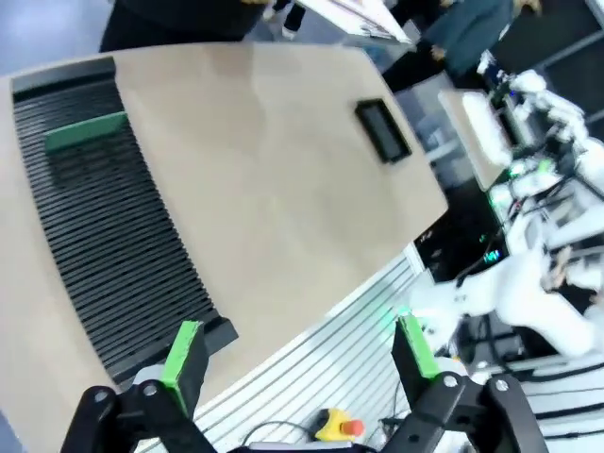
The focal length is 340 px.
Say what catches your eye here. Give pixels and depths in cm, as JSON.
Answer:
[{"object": "red button", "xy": [335, 425], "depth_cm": 65.5}, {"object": "PCB", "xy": [85, 131], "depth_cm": 37.7}]

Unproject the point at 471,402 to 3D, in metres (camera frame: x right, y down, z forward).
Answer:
(0.054, 0.054, 0.089)

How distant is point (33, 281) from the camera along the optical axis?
1.079 feet

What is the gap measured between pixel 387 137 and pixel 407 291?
1.533ft

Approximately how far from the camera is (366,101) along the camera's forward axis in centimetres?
87.5

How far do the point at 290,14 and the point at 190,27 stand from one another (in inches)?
75.41

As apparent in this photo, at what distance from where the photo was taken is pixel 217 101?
0.606 m

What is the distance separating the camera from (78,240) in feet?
1.232

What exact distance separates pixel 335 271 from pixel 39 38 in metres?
1.812

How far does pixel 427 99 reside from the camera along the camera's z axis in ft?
11.868

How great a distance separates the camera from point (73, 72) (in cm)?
39.6

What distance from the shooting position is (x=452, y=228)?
7.309 feet

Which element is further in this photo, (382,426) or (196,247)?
(382,426)

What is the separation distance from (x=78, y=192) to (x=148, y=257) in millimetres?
133

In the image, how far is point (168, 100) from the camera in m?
0.541

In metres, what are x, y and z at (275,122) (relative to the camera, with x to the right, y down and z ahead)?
(-0.054, -0.226, 0.681)

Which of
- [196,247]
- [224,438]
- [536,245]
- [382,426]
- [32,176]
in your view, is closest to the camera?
[32,176]

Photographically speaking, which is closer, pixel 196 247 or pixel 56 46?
pixel 196 247
